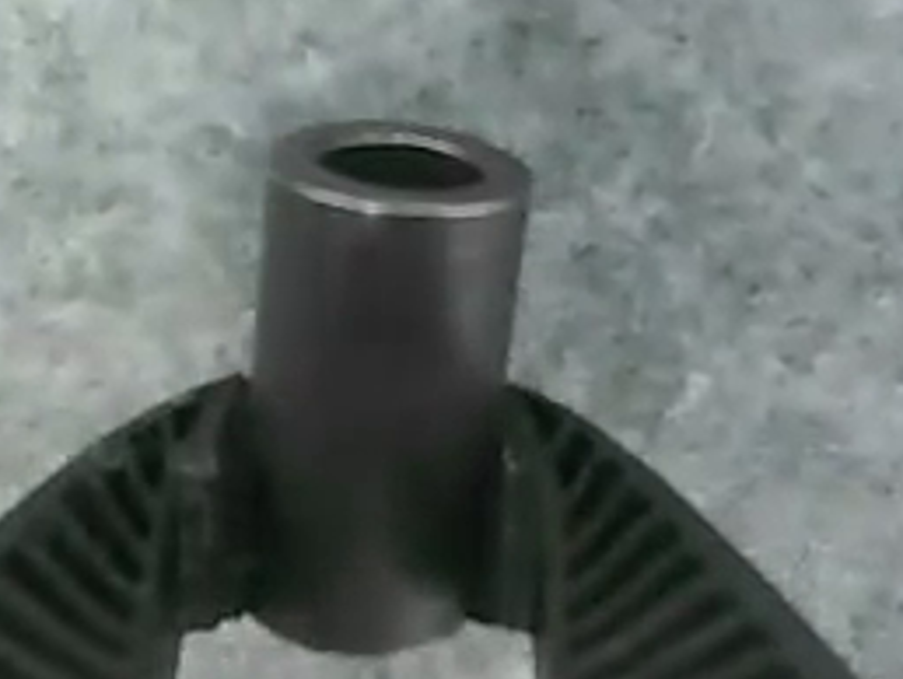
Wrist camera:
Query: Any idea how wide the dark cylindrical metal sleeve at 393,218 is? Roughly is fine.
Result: About 0.02 m across.
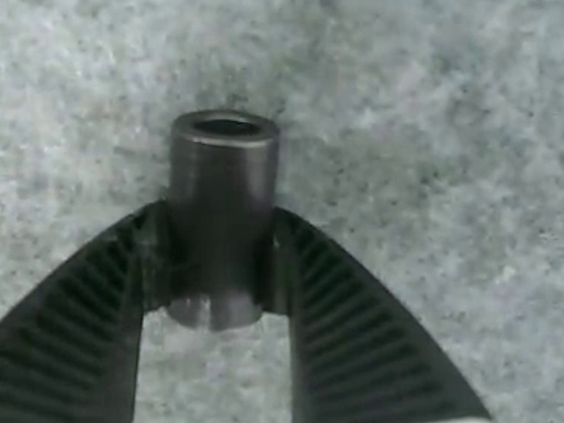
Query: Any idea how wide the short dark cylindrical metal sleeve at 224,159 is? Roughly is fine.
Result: About 0.02 m across.
